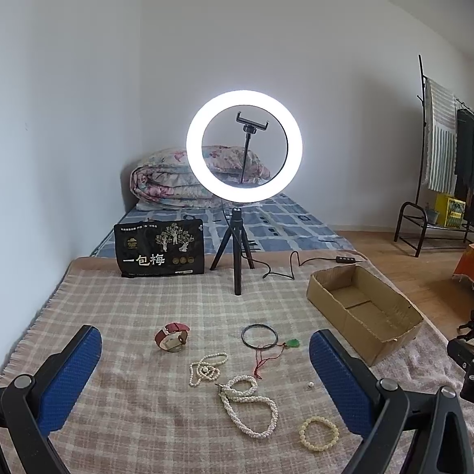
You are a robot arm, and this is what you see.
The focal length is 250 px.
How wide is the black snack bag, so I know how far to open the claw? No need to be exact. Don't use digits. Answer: Fourteen centimetres.
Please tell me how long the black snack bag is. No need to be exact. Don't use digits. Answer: Twenty-three centimetres.
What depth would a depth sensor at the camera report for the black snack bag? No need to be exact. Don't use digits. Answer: Sixty-five centimetres.
